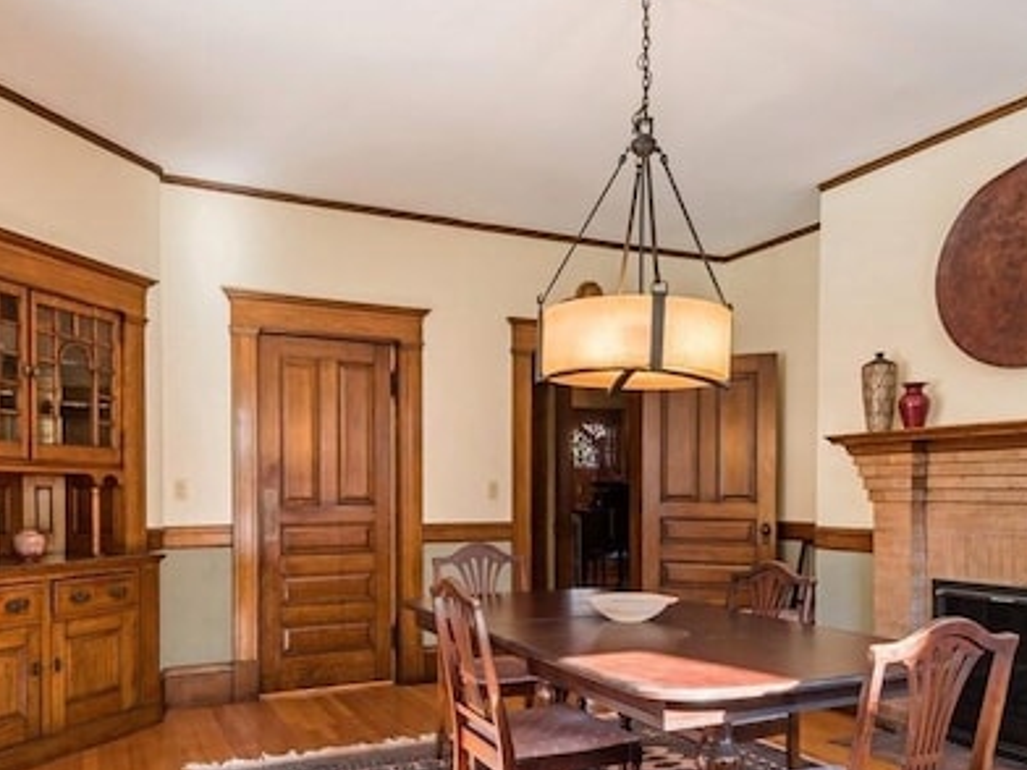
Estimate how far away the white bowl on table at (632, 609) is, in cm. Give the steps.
Edges: (588, 602), (676, 602)
Actual size ≈ 30.1 cm
Size in pixels = 676 - 588 = 88 px
Focal length ≈ 900 px
Depth = focal length * actual size / size in pixels = 900 * 30.1 / 88 = 307.8 cm
